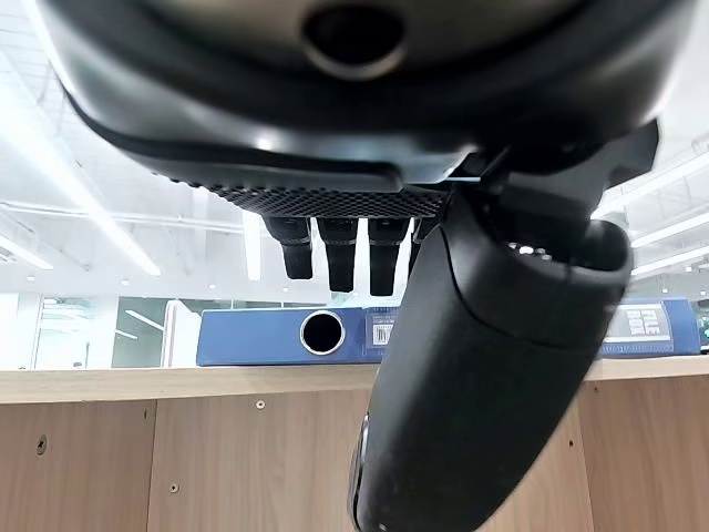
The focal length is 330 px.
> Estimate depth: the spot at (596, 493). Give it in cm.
45.0
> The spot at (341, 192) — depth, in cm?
7.8
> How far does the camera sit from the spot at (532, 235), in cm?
6.1
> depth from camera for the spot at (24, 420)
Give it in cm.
19.8
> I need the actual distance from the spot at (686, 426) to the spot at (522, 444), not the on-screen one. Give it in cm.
48.0
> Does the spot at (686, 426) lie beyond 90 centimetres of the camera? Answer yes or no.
no
